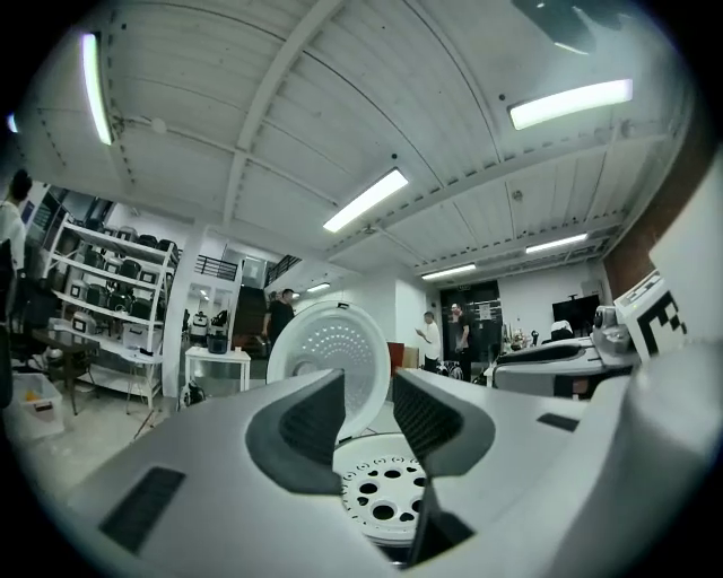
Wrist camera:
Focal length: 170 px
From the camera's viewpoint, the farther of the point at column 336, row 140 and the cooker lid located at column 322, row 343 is the point at column 336, row 140.
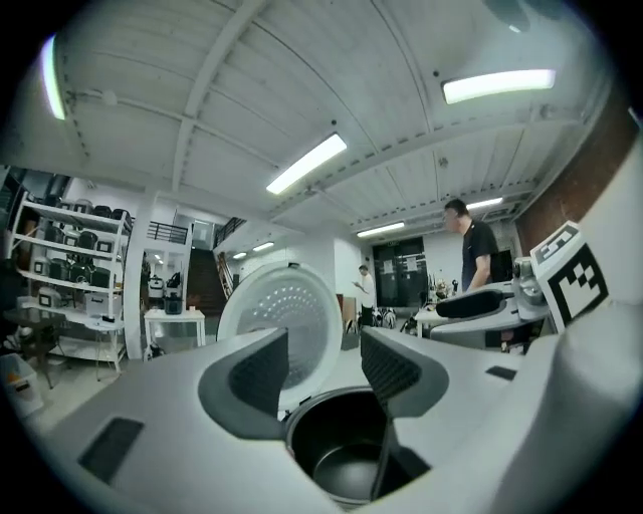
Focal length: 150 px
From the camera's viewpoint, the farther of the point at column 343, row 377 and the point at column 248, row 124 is the point at column 343, row 377.
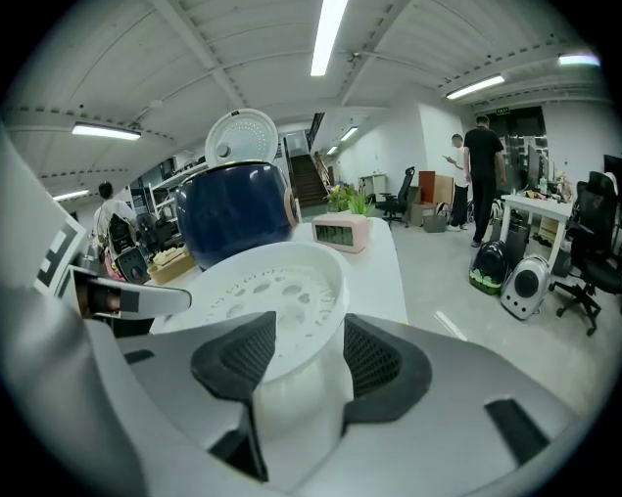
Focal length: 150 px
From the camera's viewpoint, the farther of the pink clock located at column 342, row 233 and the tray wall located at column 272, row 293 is the pink clock.
